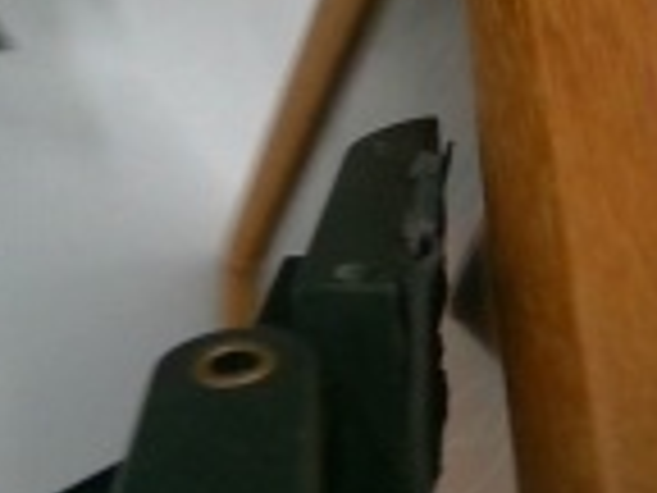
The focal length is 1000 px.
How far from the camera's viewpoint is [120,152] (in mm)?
268

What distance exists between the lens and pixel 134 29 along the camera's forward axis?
0.935ft

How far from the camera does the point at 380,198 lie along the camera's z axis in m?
0.089

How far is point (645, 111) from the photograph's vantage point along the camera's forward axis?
0.277 feet

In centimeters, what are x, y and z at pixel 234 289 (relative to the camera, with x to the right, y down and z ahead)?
(-2.1, 1.0, 25.2)

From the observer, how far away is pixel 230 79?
287mm

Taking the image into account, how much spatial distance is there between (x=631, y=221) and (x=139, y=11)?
0.232 m

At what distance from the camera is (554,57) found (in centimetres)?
8.5

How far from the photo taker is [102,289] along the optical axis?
0.824 ft

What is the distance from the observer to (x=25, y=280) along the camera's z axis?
247 millimetres

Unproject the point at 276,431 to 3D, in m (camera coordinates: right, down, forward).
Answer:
(-0.003, 0.012, 0.066)

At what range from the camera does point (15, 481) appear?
22.8cm

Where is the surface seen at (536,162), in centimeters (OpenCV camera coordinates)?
(1.7, -0.7, 8.1)
